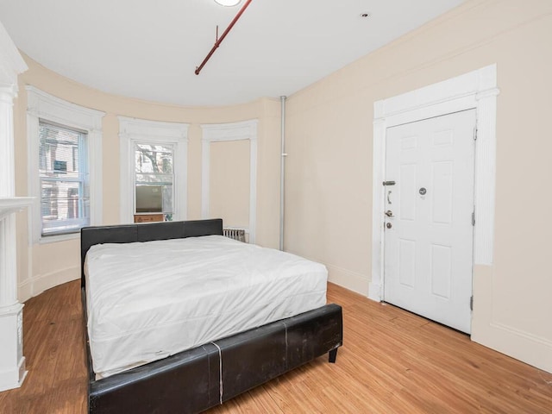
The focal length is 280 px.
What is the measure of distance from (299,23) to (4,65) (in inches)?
89.5

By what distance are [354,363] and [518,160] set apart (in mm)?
1939

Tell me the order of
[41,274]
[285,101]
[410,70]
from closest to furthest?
[410,70] → [41,274] → [285,101]

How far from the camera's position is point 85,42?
2.93 metres

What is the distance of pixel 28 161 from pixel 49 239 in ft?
3.36

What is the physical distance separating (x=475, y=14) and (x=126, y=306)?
10.8 ft

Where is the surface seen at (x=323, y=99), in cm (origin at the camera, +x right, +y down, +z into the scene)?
(66, -147, 388)

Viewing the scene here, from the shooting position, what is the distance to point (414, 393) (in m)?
1.76

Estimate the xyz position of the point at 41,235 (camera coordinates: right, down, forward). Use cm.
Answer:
(-300, 37, 364)

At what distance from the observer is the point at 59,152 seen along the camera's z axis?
152 inches

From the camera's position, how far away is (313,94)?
406 centimetres

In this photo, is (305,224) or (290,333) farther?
(305,224)

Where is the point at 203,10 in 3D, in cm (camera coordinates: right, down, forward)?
(-62, -170, 246)

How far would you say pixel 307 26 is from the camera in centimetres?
270

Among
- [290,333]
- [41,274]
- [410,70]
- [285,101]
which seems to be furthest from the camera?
[285,101]

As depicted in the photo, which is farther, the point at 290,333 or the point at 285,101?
the point at 285,101

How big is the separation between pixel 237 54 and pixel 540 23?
8.67 ft

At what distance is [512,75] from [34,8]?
3.89 m

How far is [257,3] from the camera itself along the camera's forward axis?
238 centimetres

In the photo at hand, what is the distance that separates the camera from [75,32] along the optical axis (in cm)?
274

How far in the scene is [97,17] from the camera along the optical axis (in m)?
2.53

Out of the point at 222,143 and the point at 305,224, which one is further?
the point at 222,143

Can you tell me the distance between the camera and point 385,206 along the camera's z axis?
10.2ft
